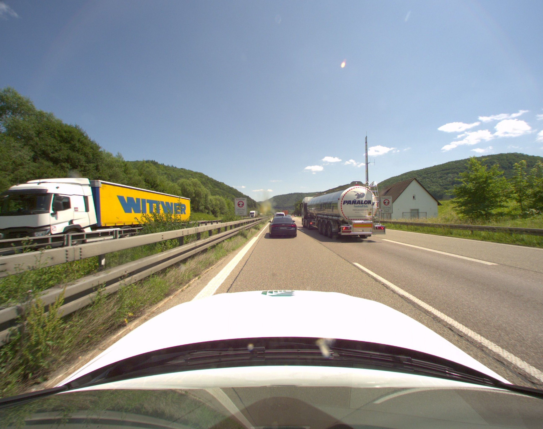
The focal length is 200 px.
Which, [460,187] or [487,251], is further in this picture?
[460,187]

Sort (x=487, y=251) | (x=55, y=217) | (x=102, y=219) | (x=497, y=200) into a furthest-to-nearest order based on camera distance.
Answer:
(x=497, y=200)
(x=102, y=219)
(x=55, y=217)
(x=487, y=251)

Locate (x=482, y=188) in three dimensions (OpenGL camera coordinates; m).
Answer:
(16.98, 1.99, -16.63)

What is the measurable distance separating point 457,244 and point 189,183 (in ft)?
210

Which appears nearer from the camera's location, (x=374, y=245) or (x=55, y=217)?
(x=374, y=245)

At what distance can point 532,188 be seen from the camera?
49.8ft

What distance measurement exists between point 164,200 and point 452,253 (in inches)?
857

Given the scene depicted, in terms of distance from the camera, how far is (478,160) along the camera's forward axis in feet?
57.6

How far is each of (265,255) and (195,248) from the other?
264cm

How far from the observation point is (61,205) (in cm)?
1222

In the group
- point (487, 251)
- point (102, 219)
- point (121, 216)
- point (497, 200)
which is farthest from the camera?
point (497, 200)

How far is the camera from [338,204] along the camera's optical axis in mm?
11399

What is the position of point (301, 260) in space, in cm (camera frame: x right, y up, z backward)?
(86, -153, -669)

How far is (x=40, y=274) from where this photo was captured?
7.94 feet

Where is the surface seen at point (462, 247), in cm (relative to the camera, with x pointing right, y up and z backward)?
(810, -147, -879)

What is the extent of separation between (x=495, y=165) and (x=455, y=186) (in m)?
2.74

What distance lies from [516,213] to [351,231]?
51.0ft

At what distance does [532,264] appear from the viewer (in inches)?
228

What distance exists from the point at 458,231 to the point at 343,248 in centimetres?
972

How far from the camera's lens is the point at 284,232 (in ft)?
41.3

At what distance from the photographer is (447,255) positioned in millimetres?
7265

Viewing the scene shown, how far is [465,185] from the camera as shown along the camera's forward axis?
17179 millimetres

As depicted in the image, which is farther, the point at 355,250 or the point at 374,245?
the point at 374,245
